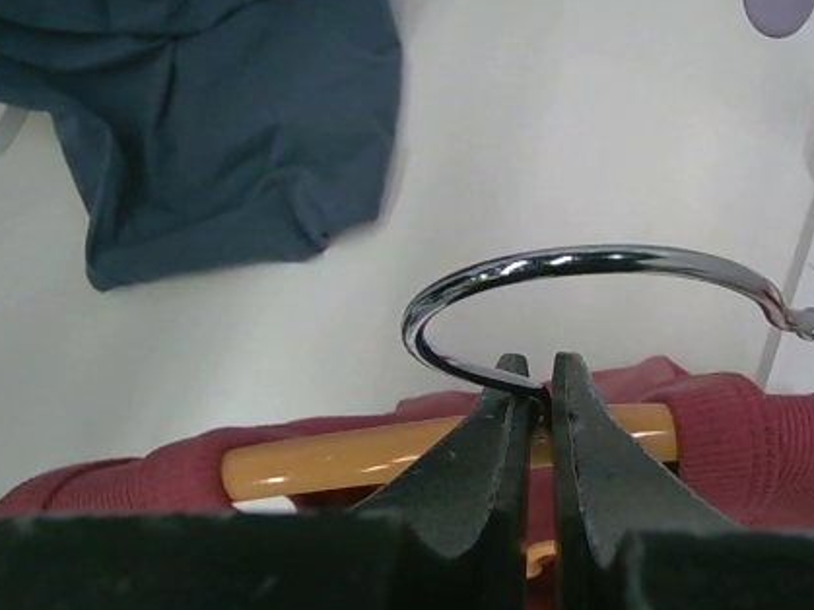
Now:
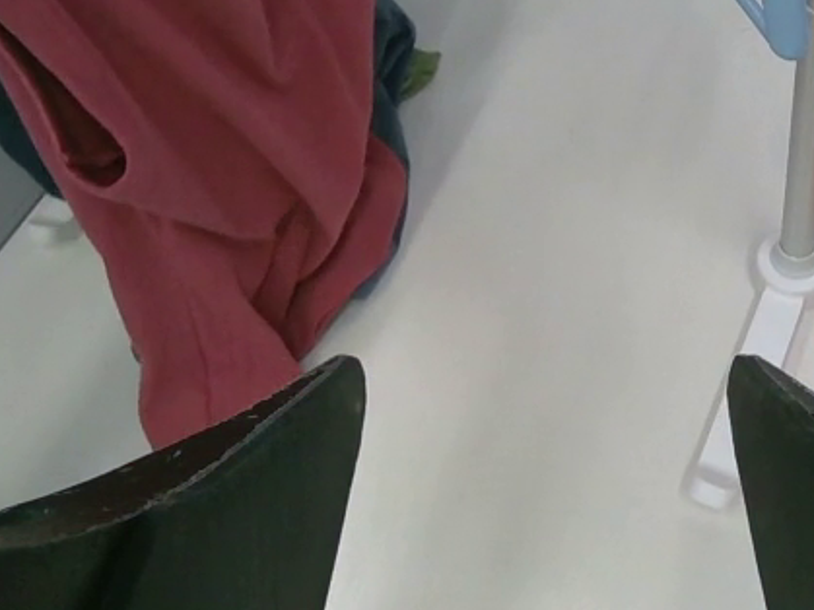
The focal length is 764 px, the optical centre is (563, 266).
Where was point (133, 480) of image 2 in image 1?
on the gripper
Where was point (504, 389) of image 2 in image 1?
[533, 306]
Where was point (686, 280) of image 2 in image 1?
[736, 174]
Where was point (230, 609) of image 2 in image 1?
on the gripper
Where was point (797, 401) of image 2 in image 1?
on the gripper
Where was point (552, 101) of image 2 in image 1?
out of view
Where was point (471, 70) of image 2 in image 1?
out of view
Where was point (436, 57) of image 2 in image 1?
out of view
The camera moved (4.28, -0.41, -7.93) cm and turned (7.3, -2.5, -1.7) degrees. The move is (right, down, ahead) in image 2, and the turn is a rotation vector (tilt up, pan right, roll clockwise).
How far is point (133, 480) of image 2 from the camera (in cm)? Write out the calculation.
Match in image 1: it moves with the camera, so can't triangulate
Estimated depth ≈ 8.4 cm
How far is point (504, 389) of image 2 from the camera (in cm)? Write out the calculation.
Match in image 1: (533, 306)
Lens distortion: small
With the camera's turn undone = (533, 306) rotated by (-7.3, 2.5, 1.7) degrees = (564, 404)
Disparity in x = 564 − 504 = 60 px
Pixels from centre = 564 − 563 = 1 px
Depth = (focal length × move right − pixels from centre × move ahead) / disparity = (764 × 4.28 − 1 × (-7.93)) / 60 = (3269.92 − (-7.93)) / 60 = 3277.85 / 60 = 54.6 cm
